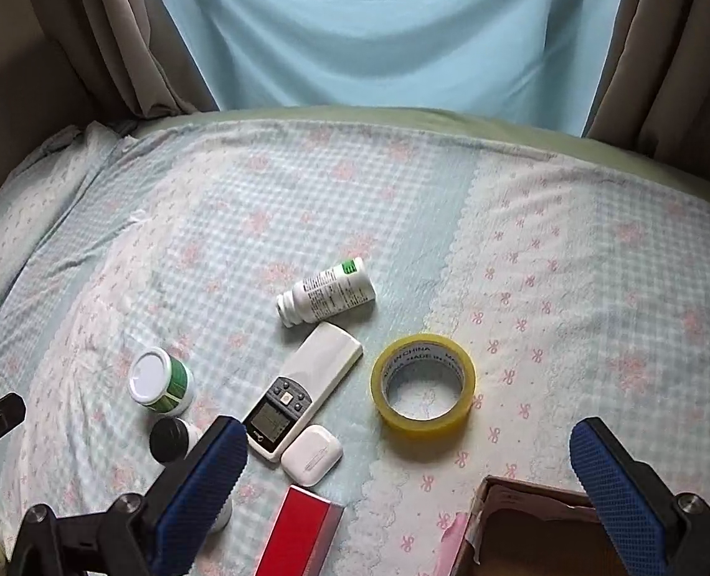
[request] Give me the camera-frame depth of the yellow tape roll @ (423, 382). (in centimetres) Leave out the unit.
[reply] 37.2
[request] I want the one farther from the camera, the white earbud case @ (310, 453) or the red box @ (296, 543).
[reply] white earbud case
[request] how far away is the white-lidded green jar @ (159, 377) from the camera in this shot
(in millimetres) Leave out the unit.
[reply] 380
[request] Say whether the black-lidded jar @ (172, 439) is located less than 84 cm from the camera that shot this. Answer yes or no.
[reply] Yes.
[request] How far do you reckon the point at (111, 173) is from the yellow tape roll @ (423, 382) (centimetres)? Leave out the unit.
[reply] 89.6
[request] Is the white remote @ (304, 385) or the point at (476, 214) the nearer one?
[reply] white remote @ (304, 385)
